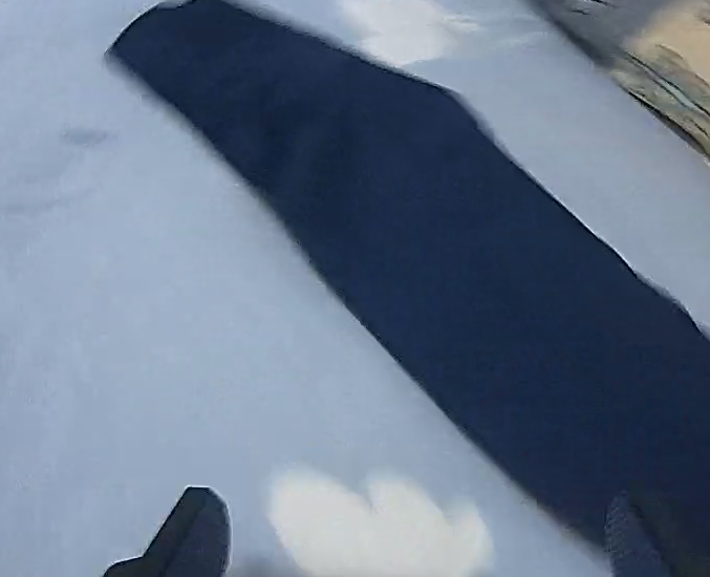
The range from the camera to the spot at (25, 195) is 24.9 cm.
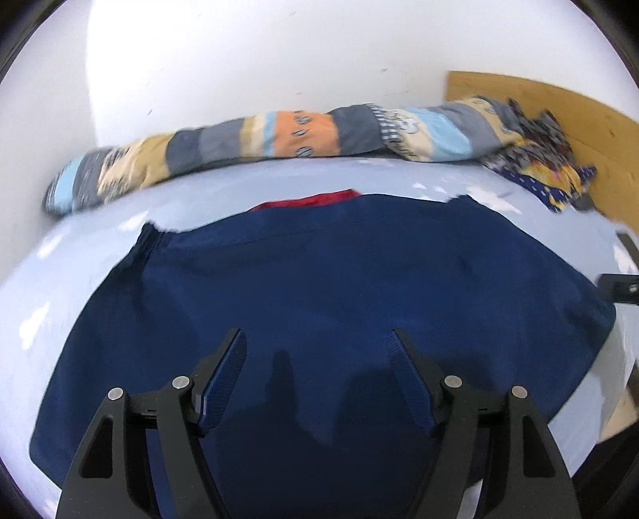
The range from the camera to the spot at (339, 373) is 14.6 cm.
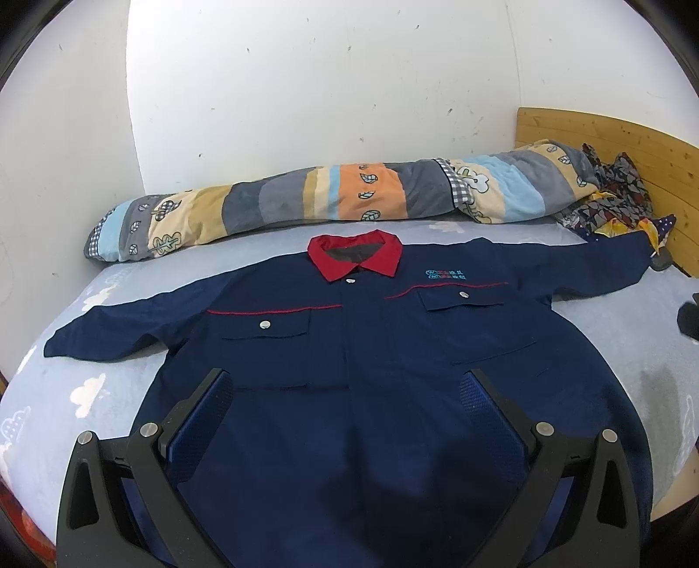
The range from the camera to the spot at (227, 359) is 30.7 cm.
